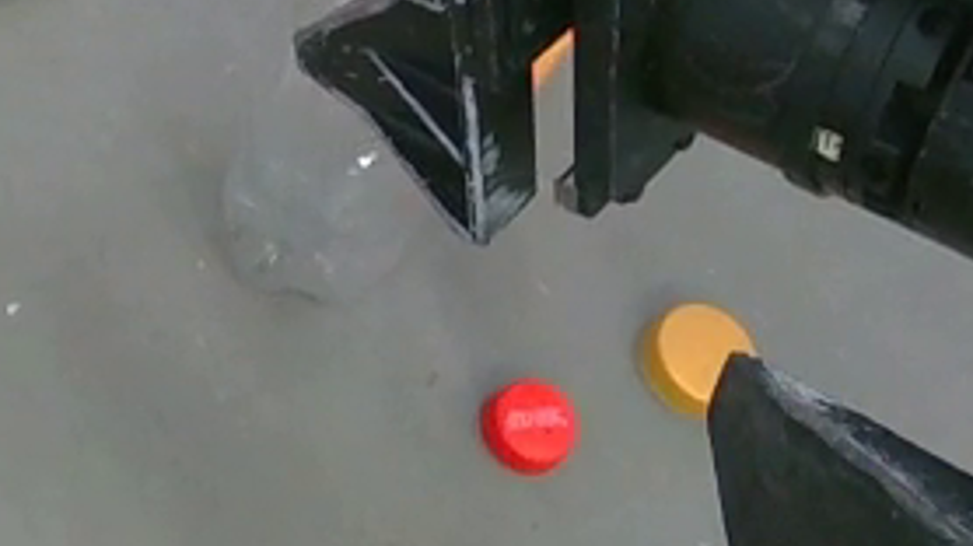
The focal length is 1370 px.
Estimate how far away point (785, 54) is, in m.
0.249
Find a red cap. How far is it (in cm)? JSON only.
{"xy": [533, 428], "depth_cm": 44.5}
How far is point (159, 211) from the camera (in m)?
0.459
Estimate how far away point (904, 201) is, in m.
0.248
